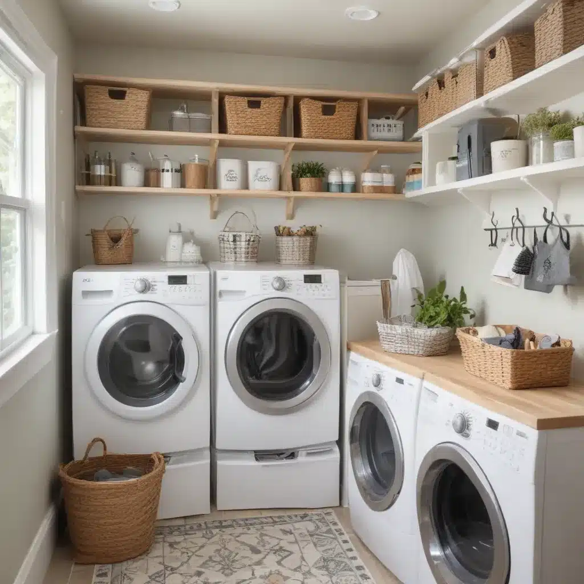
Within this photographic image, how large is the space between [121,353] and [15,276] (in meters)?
0.65

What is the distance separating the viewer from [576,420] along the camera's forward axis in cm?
167

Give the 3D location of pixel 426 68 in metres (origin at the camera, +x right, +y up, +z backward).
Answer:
(0.77, 1.29, -3.48)

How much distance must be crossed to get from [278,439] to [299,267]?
2.88ft

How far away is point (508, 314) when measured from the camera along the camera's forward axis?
8.79 feet

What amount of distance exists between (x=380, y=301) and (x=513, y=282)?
722 mm

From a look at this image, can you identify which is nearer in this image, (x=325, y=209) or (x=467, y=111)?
(x=467, y=111)

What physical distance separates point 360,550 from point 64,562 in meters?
1.24

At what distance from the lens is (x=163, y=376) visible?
9.33ft

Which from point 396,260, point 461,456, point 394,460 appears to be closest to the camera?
point 461,456

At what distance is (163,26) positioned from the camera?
119 inches

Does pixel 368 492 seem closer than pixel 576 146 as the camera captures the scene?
No

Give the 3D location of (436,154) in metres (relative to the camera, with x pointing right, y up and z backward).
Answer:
(0.73, 0.69, -3.06)

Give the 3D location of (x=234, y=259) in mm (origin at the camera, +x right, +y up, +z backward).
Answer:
(-311, 173, -3236)

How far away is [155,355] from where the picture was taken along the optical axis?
282 cm

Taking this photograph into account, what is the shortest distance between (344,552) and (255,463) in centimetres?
61

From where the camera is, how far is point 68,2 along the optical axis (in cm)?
273

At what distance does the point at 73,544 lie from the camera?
2.53m

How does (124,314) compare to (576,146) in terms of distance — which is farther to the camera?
(124,314)

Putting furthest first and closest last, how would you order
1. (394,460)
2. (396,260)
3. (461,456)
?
(396,260) > (394,460) > (461,456)

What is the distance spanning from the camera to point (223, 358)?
9.39ft

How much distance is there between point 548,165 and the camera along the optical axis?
6.72 ft

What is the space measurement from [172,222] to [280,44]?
3.76ft
